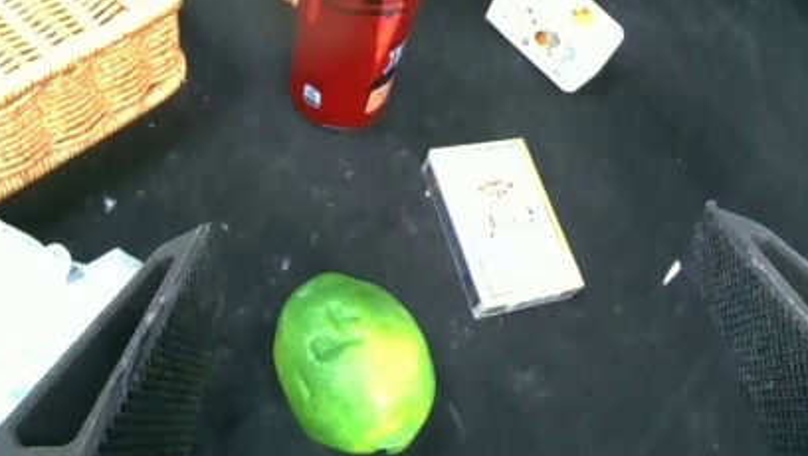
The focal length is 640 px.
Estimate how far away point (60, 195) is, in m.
0.31
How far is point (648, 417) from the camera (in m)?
0.34
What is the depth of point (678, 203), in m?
0.42
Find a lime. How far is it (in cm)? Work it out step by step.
Location: (353, 365)
Endpoints: (354, 278), (354, 455)
Apparent size = 455 - 278 = 177 px
Real size ≈ 7.3 cm
Distance from the camera = focal length × real size / apparent size = 640 × 7.3 / 177 = 26.4 cm
